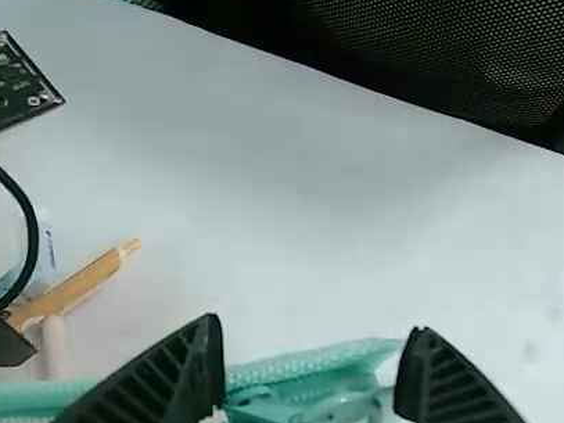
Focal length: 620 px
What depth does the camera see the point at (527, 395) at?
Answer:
30.4 centimeters
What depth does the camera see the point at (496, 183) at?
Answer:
35.6 centimeters
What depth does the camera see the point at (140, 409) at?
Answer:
10.2 centimeters
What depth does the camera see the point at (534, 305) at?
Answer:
32.5 centimeters
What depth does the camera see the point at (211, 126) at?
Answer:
36.2 centimeters
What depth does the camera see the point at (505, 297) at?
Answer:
32.6 centimeters
